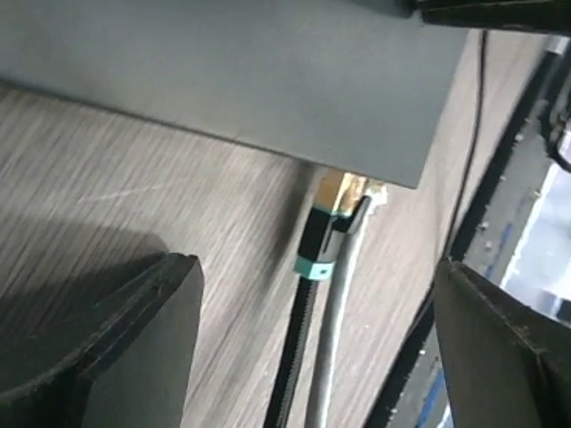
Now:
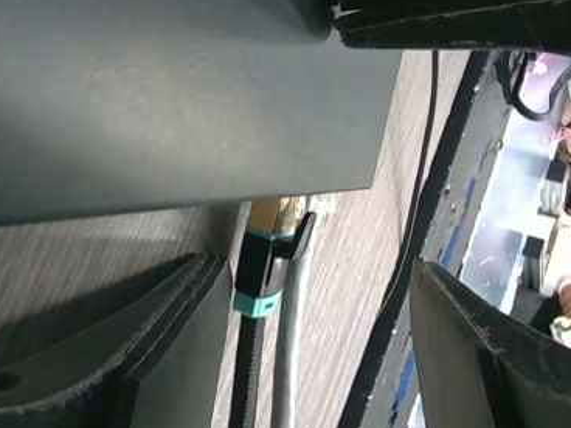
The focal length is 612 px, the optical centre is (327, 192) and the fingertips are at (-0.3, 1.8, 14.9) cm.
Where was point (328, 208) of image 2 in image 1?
[380, 200]
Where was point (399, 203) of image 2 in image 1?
[438, 228]
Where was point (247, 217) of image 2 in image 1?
[315, 194]
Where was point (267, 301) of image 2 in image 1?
[322, 267]
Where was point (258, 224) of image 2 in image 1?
[322, 200]
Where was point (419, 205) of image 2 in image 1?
[457, 235]
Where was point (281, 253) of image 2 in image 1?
[338, 227]
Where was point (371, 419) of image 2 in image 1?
out of view
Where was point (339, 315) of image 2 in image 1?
[375, 316]
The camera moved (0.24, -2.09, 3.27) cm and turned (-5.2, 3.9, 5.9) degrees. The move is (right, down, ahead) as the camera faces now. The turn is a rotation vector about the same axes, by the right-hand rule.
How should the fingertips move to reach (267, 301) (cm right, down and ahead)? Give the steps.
Match in image 1: (322, 267)
Lens distortion: small
With the camera's turn undone = (322, 267) rotated by (5.2, -3.9, -5.9) degrees = (285, 214)
Parallax in y = 214 - 301 = -87 px
Pixels from centre = 214 - 192 = 22 px
Depth = (focal length * move down - pixels from centre * move ahead) / parallax = (612 * (-2.09) - 22 * 3.27) / (-87) = (-1279.08 - 71.94) / (-87) = -1351.02 / (-87) = 15.5 cm
Right of the camera = (x - centre x) * depth / focal length = (267 - 327) * 15.5 / 612 = -1.5 cm
Down from the camera = (y - centre y) * depth / focal length = (301 - 192) * 15.5 / 612 = 2.8 cm
Offset = (right, down, depth) - fingertips = (-1.5, 2.8, 15.5) - (-0.3, 1.8, 14.9) = (-1.2, 1.0, 0.6) cm
Would closing now pinch that exact spot? maybe
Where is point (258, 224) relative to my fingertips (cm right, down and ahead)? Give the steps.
Match in image 1: (322, 200)
Lens distortion: small
With the camera's turn undone = (322, 200) rotated by (5.2, -3.9, -5.9) degrees = (278, 147)
Parallax in y = 147 - 224 = -77 px
Pixels from centre = 147 - 192 = -45 px
Depth = (focal length * move down - pixels from centre * move ahead) / parallax = (612 * (-2.09) - (-45) * 3.27) / (-77) = (-1279.08 - (-147.15)) / (-77) = -1131.93 / (-77) = 14.7 cm
Right of the camera = (x - centre x) * depth / focal length = (258 - 327) * 14.7 / 612 = -1.7 cm
Down from the camera = (y - centre y) * depth / focal length = (224 - 192) * 14.7 / 612 = 0.8 cm
Offset = (right, down, depth) - fingertips = (-1.7, 0.8, 14.7) - (-0.3, 1.8, 14.9) = (-1.4, -1.0, -0.2) cm
Would closing now pinch that exact spot? maybe
